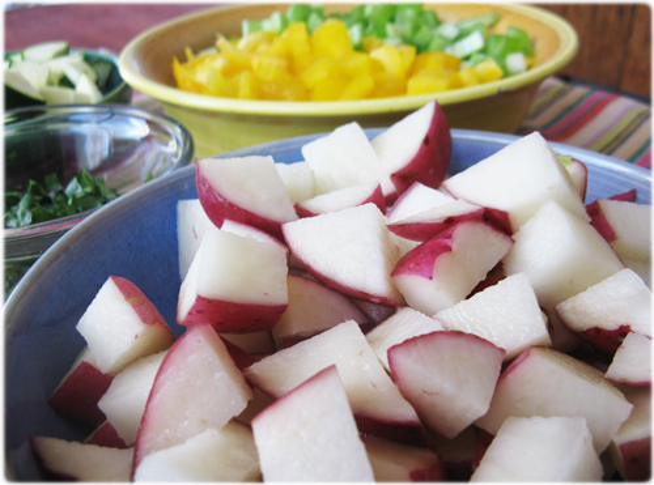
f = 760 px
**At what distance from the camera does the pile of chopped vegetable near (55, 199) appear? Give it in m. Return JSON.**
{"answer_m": 0.352}

